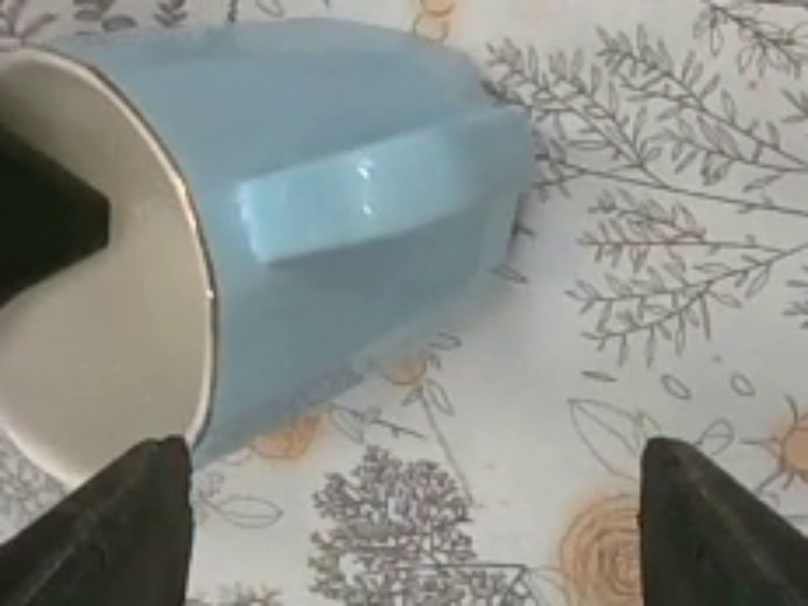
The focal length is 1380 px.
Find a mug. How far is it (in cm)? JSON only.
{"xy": [302, 225], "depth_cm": 22.8}
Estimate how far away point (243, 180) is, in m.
0.231
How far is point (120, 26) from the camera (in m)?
0.374
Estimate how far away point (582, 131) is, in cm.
32.0
